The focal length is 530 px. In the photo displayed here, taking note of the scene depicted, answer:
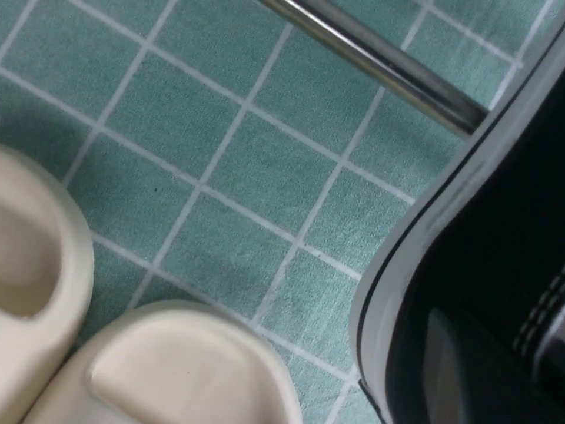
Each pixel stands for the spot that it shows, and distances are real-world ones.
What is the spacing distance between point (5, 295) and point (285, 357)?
0.368 feet

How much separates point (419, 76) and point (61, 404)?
159 millimetres

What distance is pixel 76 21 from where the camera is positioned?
21.7cm

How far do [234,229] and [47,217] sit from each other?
0.07 metres

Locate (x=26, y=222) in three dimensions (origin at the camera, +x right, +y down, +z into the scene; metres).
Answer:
(-0.094, 0.004, 0.191)

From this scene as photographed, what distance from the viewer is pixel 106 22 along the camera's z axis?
8.60 inches

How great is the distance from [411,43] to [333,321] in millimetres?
126

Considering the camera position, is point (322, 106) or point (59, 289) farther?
point (322, 106)

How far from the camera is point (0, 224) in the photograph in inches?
7.48

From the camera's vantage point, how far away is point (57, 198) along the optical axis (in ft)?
0.63

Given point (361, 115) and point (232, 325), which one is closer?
point (232, 325)

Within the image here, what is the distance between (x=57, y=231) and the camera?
0.630 feet

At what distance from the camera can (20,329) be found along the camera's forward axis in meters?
0.17

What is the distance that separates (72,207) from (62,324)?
43mm

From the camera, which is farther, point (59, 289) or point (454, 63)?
point (454, 63)

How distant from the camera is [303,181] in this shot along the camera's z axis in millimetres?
229

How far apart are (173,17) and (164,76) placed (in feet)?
0.08

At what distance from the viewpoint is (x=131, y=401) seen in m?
0.19

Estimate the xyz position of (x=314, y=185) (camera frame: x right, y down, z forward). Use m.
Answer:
(0.014, -0.011, 0.230)

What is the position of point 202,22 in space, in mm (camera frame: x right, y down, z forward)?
(-34, -80, 224)

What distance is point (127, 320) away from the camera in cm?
19.5
